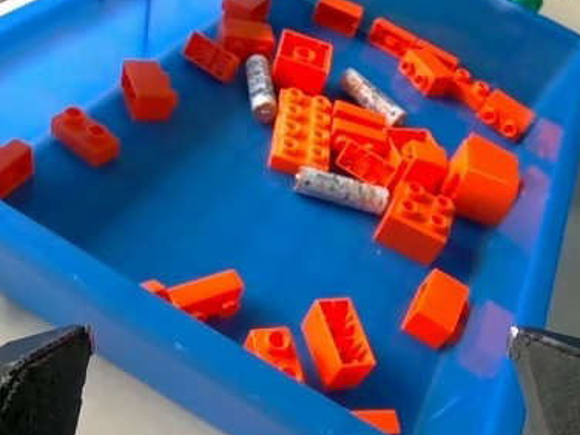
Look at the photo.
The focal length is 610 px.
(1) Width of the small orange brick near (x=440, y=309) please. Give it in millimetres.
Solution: Maybe 22 millimetres.
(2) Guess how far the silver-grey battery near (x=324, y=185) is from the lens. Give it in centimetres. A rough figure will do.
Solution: I'd estimate 29 centimetres.
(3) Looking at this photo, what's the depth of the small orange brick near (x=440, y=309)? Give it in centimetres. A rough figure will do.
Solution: Roughly 25 centimetres from the viewpoint.
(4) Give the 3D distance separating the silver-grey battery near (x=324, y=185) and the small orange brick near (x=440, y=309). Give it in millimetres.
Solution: Looks like 81 millimetres.
